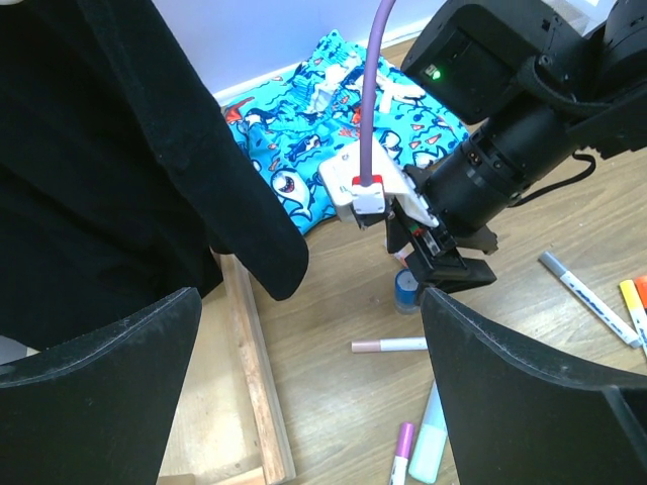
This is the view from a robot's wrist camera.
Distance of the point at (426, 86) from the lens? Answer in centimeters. 24.5 cm, roughly.
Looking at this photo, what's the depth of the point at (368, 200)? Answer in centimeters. Its depth is about 23.2 cm.
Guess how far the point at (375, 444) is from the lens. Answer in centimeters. Depth: 37.6 cm.
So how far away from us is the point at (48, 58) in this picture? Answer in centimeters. Approximately 21.0 cm.
